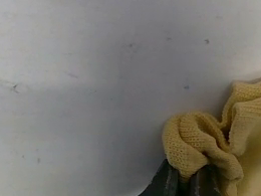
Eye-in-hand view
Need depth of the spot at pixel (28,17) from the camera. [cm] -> About 11.1 centimetres
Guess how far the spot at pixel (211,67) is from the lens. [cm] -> About 13.3 centimetres
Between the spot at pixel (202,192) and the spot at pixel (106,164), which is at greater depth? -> The spot at pixel (106,164)
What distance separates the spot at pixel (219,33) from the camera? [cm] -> About 12.8 centimetres
